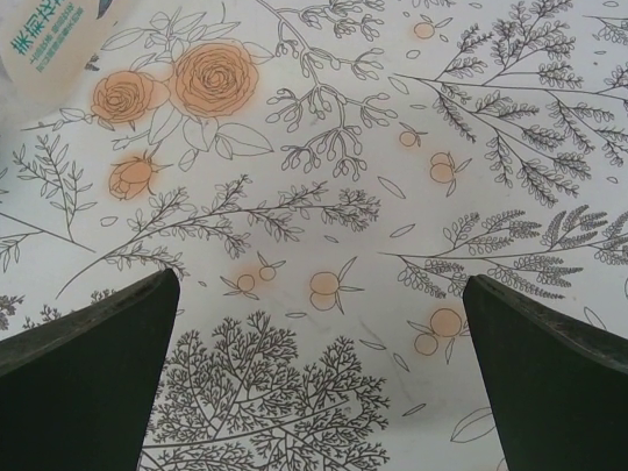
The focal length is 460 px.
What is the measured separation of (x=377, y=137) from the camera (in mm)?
192

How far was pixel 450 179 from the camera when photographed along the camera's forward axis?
18.6 centimetres

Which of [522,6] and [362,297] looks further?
[522,6]

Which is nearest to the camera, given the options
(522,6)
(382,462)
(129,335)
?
(129,335)

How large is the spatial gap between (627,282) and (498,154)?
6.9 cm

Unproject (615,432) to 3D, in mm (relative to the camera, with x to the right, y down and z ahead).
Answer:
(48, 32, 72)

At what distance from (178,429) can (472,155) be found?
6.14 inches

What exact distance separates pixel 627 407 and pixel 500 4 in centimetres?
19.6

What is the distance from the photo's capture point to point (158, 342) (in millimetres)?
135

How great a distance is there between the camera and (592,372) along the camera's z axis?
0.08 m

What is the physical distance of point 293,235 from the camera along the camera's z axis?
0.18m

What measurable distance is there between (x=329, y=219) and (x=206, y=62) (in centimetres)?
9.3

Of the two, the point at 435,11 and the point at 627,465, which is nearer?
the point at 627,465

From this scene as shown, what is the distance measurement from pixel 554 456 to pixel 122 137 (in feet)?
0.62

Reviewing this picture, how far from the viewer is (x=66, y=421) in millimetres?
89

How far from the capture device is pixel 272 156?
19.2 cm

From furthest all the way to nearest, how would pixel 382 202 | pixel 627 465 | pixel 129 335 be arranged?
pixel 382 202 > pixel 129 335 > pixel 627 465

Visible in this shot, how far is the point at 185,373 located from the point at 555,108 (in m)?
0.19

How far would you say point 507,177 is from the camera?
0.606 ft

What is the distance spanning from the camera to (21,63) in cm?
18.8

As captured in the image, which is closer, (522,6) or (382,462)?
(382,462)

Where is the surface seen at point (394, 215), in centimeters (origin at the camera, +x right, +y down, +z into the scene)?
(3.2, -0.8, 18.3)

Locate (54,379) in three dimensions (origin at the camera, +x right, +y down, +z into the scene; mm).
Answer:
(-47, 26, 84)
